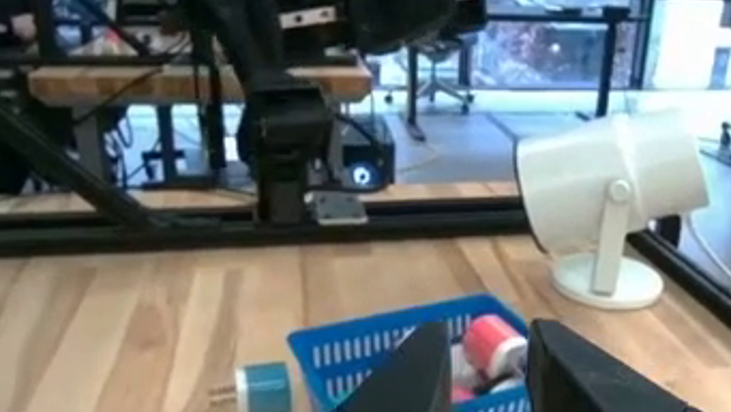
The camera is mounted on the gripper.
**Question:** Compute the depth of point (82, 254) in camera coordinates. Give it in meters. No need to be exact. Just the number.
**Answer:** 0.71

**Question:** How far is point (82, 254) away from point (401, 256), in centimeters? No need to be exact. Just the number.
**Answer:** 31

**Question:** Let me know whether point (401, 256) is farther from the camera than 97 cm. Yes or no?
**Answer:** no

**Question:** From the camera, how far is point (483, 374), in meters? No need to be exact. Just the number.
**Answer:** 0.44

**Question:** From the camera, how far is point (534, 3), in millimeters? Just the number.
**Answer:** 4264

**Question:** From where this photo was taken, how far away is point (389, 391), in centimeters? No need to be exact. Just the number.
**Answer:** 8

